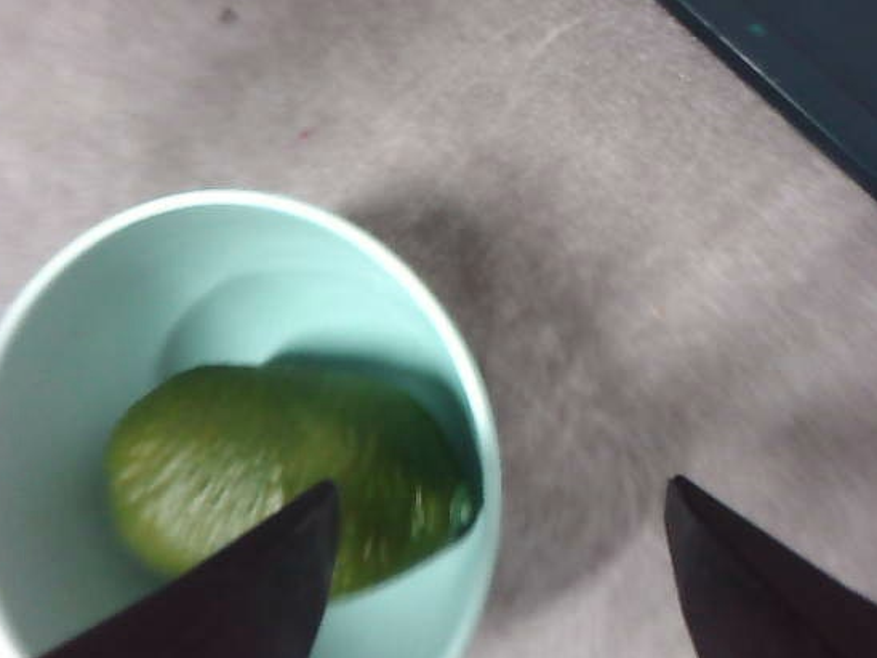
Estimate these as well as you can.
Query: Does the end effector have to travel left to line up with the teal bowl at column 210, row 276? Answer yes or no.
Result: yes
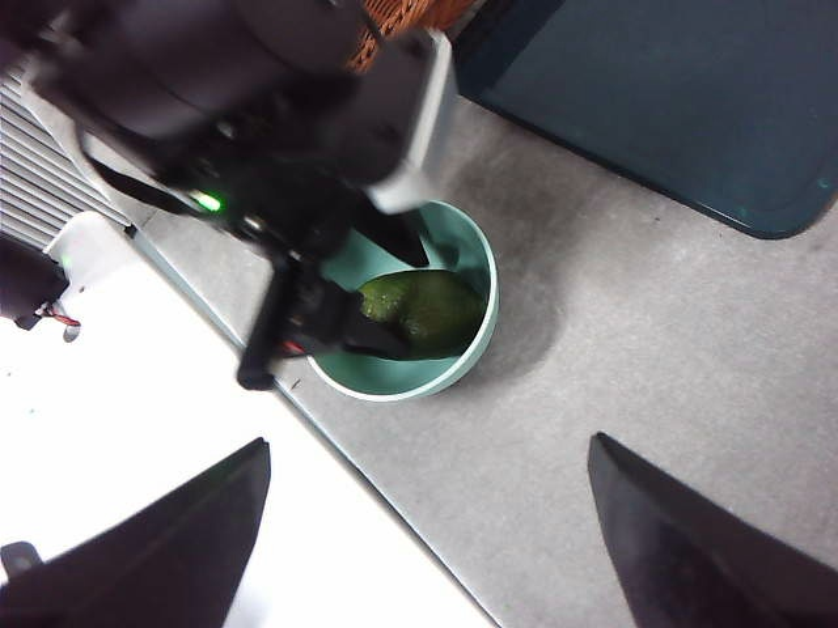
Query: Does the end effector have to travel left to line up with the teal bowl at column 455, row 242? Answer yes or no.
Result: no
